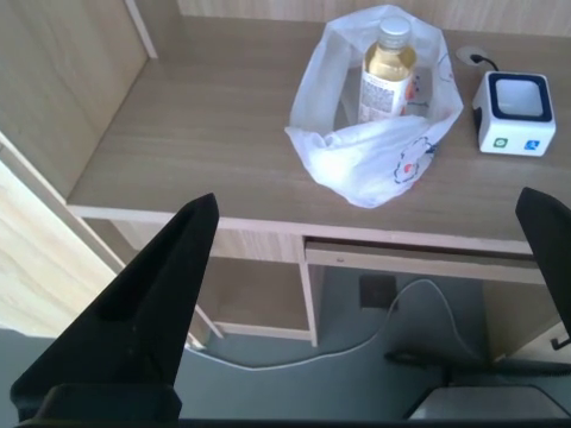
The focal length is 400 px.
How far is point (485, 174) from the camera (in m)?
0.576
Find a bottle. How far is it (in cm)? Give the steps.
Pixel: (386, 93)
Endpoints: (362, 69), (413, 72)
Size in pixels = √((413 - 362)² + (72 - 69)²) = 51 px
Actual size ≈ 6.4 cm
Distance from the camera = focal length × actual size / size in pixels = 400 × 6.4 / 51 = 50.2 cm
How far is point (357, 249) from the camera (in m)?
0.609
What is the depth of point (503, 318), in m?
1.056
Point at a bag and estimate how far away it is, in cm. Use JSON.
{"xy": [365, 159], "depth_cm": 47.1}
